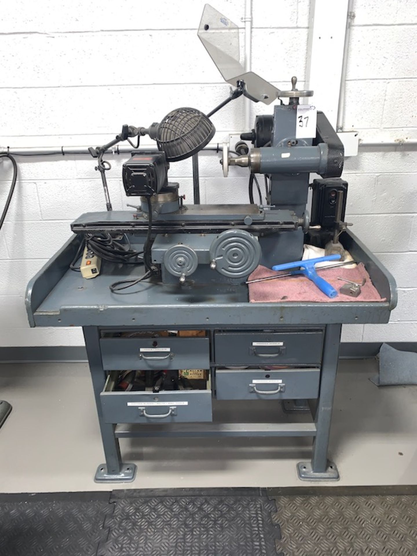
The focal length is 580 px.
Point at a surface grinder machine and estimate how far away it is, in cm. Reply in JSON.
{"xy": [206, 281], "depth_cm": 196.6}
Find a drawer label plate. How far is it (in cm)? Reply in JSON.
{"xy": [155, 403], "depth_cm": 204.1}
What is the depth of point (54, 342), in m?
3.02
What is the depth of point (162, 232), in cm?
194.3
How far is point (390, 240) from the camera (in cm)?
276.4
